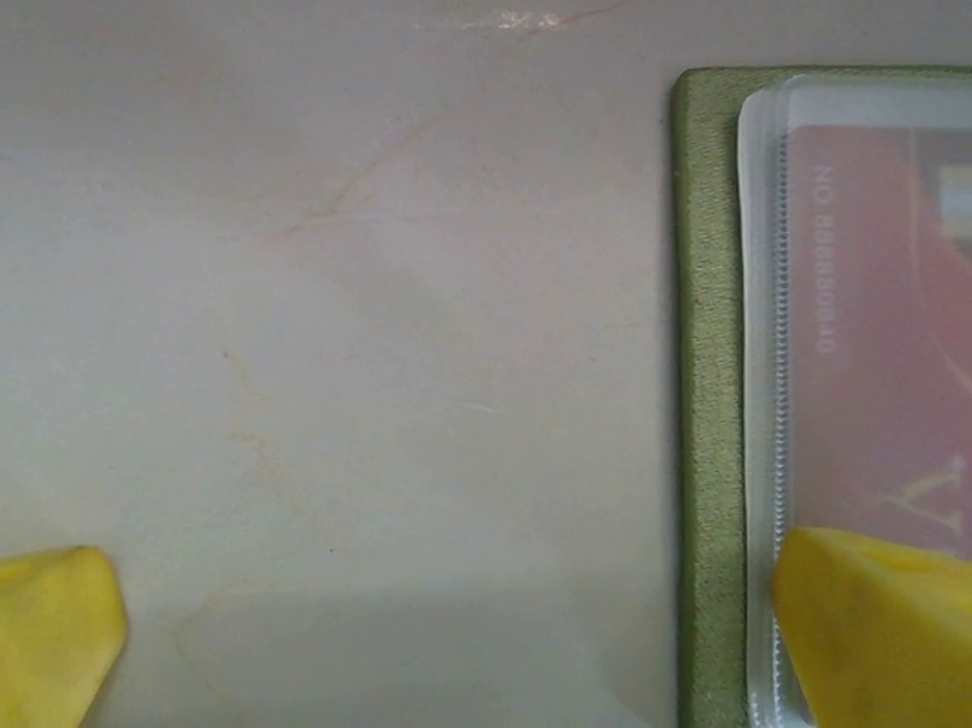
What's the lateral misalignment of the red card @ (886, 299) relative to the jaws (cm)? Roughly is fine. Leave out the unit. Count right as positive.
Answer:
7
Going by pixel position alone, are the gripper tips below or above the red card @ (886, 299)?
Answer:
below
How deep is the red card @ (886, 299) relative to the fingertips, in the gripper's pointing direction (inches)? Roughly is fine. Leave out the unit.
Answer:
1
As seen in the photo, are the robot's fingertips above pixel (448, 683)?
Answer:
yes
